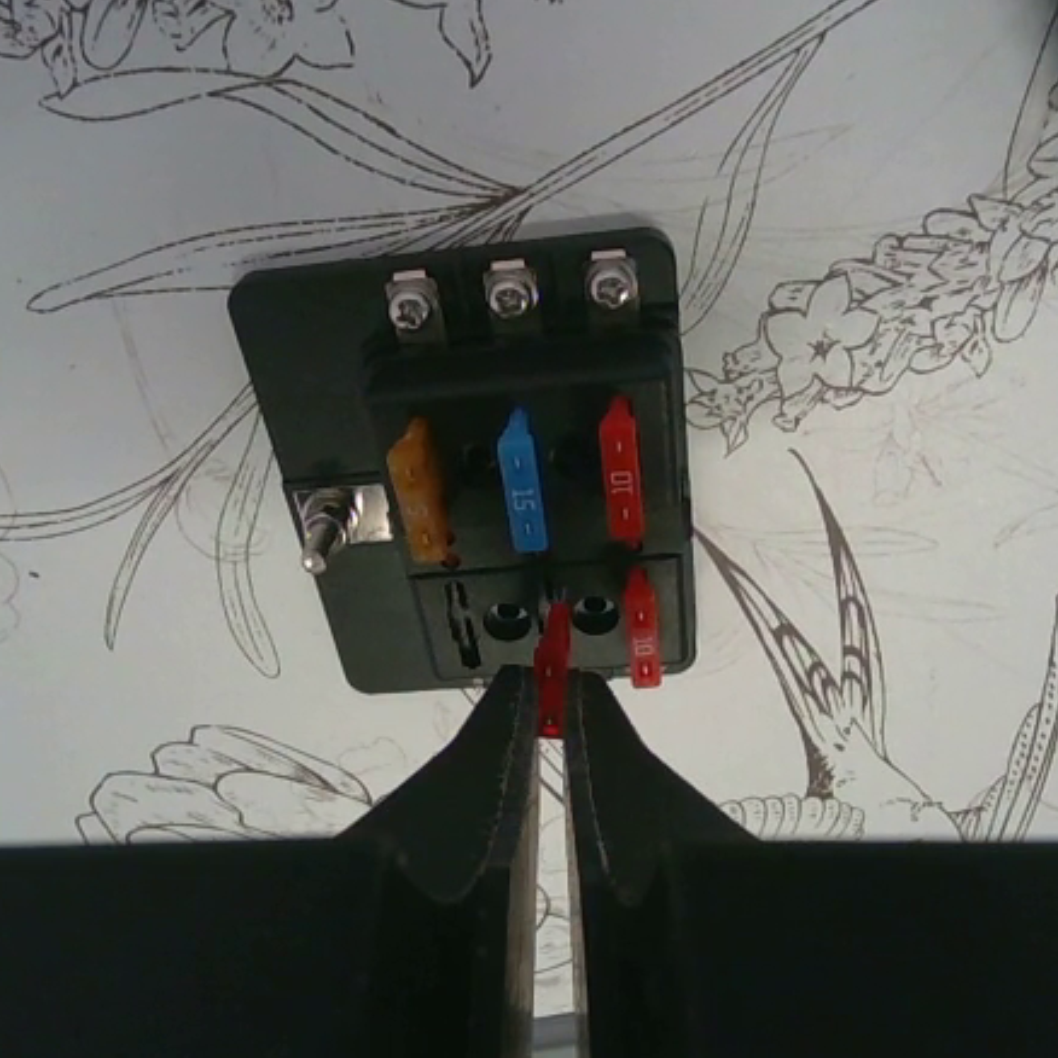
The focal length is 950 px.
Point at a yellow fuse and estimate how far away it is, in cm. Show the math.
Position in the image: (414, 462)
Edges: (406, 430), (432, 560)
Apparent size = sqrt((432 - 406)^2 + (560 - 430)^2) = 133 px
Physical size ≈ 2.0 cm
Depth = focal length * physical size / apparent size = 950 * 2.0 / 133 = 14.3 cm
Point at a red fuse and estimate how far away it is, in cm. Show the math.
Position in the image: (619, 431)
Edges: (614, 400), (628, 541)
Apparent size = sqrt((628 - 614)^2 + (541 - 400)^2) = 142 px
Physical size ≈ 2.1 cm
Depth = focal length * physical size / apparent size = 950 * 2.1 / 142 = 14.0 cm
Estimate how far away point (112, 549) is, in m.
0.18
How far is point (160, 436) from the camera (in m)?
0.17
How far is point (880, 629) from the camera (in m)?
0.19
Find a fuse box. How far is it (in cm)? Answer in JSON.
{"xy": [474, 411], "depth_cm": 13.9}
